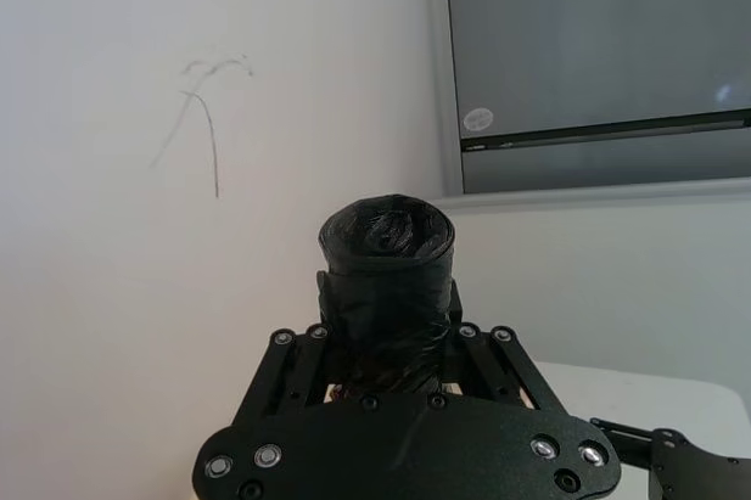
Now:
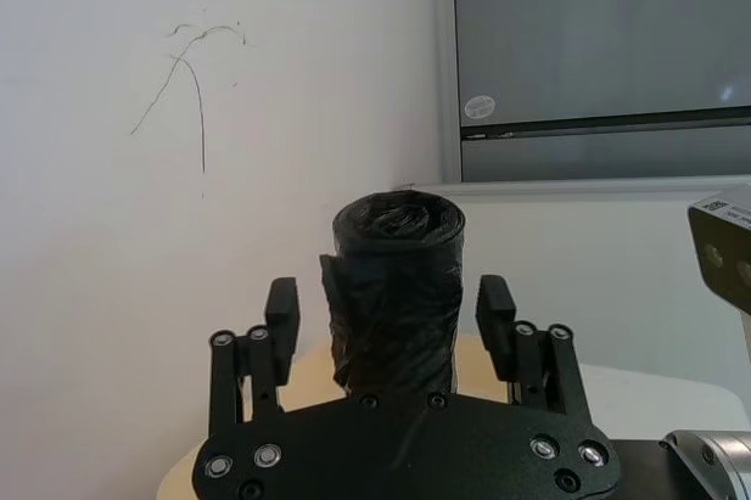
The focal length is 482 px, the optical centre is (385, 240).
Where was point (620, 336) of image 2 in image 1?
[623, 339]
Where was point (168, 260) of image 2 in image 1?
[187, 282]
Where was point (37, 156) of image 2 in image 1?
[68, 192]
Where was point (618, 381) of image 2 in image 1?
[621, 383]
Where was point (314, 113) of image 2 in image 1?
[319, 135]
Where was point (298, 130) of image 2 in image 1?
[304, 152]
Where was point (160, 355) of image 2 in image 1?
[181, 372]
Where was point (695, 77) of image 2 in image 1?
[687, 83]
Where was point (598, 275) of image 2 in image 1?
[599, 280]
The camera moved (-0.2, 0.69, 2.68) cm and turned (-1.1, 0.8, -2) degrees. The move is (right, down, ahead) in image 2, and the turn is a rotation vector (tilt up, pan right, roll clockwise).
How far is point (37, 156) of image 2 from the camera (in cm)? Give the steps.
Match in image 1: (68, 192)
Lens distortion: small
Corrected for the turn = (68, 192) rotated by (1.1, -0.8, 2) degrees = (60, 171)
Disparity in x = 60 - 37 = 23 px
Pixels from centre = 60 - 385 = -325 px
Depth = (focal length · move right - pixels from centre · move ahead) / disparity = (482 · (-0.2) - (-325) · 2.68) / 23 = (-96.4 - (-871)) / 23 = 774.6 / 23 = 33.7 cm
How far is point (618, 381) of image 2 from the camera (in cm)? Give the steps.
Match in image 1: (621, 383)
Lens distortion: small
Corrected for the turn = (621, 383) rotated by (1.1, -0.8, 2) degrees = (607, 380)
Disparity in x = 607 - 618 = -11 px
Pixels from centre = 607 - 385 = 222 px
Depth = (focal length · move right - pixels from centre · move ahead) / disparity = (482 · (-0.2) - 222 · 2.68) / (-11) = (-96.4 - 594.96) / (-11) = -691.36 / (-11) = 62.9 cm
